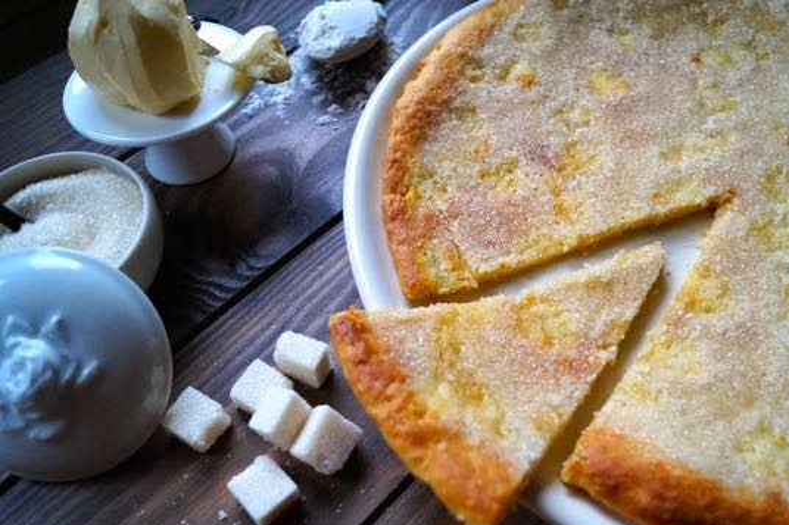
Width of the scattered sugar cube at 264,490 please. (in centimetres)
about 1.9 cm
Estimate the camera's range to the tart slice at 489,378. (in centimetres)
about 40.1 cm
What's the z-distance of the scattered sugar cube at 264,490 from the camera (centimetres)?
about 41.4 cm
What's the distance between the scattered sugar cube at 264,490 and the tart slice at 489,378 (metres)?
about 0.088 m
